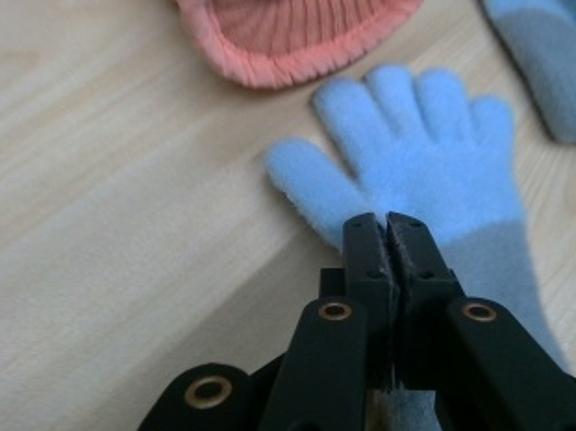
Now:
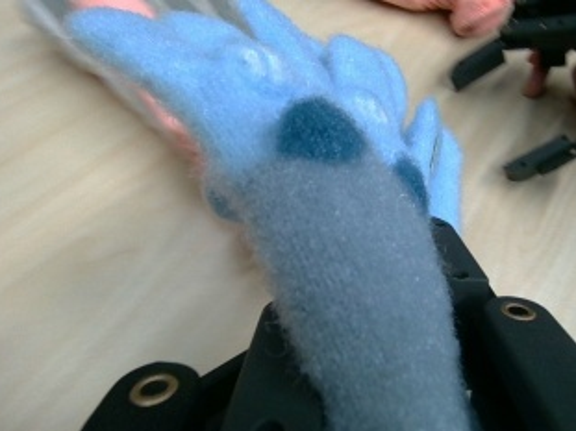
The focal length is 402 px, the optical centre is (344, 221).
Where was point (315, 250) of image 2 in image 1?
moved
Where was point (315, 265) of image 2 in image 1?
moved
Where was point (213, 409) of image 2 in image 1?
on the gripper
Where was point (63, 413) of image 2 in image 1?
out of view
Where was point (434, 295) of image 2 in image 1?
moved
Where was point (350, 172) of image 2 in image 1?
moved
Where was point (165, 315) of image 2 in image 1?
[65, 155]
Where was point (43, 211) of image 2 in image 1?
out of view
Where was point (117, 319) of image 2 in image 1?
out of view
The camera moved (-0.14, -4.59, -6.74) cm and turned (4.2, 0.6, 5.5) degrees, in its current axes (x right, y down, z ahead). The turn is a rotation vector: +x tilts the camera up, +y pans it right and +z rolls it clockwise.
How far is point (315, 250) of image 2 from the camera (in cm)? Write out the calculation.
Same point in image 1: it moved, so can't triangulate
Depth ≈ 6.8 cm
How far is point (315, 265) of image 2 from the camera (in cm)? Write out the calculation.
Same point in image 1: it moved, so can't triangulate
Depth ≈ 6.8 cm
